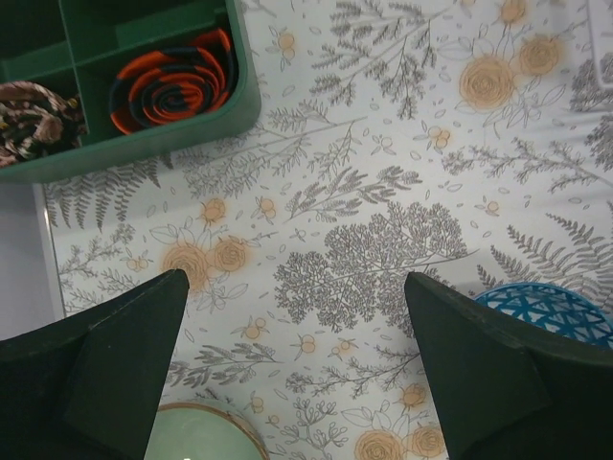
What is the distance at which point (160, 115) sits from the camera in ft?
0.889

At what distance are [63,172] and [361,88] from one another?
24.0 cm

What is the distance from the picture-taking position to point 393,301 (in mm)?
298

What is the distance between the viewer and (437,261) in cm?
29.2

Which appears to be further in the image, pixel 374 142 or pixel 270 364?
pixel 270 364

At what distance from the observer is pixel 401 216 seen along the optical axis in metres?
0.294

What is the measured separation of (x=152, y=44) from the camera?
0.244m

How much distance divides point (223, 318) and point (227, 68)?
194 mm

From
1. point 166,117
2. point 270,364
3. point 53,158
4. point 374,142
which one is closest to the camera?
point 53,158

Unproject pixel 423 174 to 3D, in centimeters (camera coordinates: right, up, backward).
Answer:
(9.7, 4.5, -29.0)

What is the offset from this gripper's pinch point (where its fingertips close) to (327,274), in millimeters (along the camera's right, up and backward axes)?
(24, -15, -155)

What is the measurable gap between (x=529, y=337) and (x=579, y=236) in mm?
254

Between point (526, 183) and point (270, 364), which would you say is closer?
point (526, 183)

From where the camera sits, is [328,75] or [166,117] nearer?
[166,117]

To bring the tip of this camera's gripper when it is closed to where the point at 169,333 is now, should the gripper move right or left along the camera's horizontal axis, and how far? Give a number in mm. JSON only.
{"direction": "left", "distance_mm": 44}

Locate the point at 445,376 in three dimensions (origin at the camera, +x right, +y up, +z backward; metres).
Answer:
(0.044, -0.042, -0.111)

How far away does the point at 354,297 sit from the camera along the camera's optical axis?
11.89 inches

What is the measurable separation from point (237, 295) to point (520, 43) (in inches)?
11.54

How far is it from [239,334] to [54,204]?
0.202m

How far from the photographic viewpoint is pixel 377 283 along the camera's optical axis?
29.9cm

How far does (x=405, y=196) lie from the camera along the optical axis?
293 mm

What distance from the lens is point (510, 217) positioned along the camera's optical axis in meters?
0.284

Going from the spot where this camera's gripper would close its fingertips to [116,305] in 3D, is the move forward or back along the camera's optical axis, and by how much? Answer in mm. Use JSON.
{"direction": "back", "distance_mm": 46}

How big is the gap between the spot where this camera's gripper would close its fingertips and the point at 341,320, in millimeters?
168

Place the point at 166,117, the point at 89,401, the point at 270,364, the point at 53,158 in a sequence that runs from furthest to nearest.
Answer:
the point at 270,364 > the point at 166,117 > the point at 53,158 > the point at 89,401

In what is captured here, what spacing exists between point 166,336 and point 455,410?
3.70 inches

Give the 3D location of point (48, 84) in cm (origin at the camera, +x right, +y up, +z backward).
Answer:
(-17.4, 10.3, -25.8)
